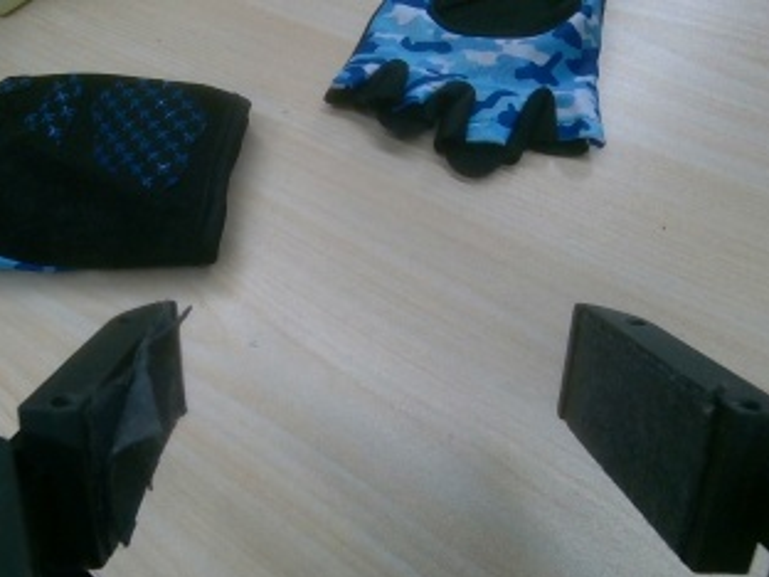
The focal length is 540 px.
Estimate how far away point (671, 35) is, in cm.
19.7
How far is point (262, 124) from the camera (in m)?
0.192
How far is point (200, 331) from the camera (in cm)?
15.1
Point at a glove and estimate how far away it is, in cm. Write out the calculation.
Pixel: (476, 67)
Endpoints: (329, 88), (595, 88)
Apparent size = 595 - 329 = 266 px
Real size ≈ 8.8 cm
Distance = focal length * real size / apparent size = 540 * 8.8 / 266 = 17.9 cm
